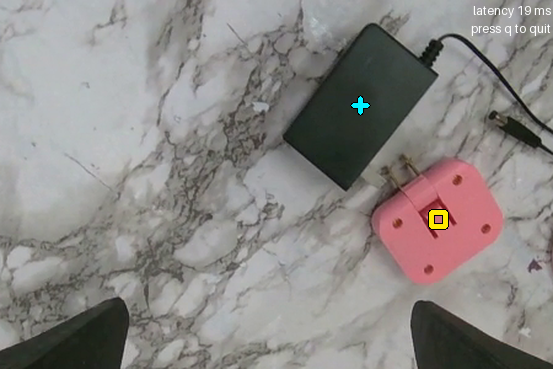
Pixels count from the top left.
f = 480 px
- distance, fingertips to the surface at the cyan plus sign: 13.3 centimeters
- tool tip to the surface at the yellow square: 15.6 centimeters
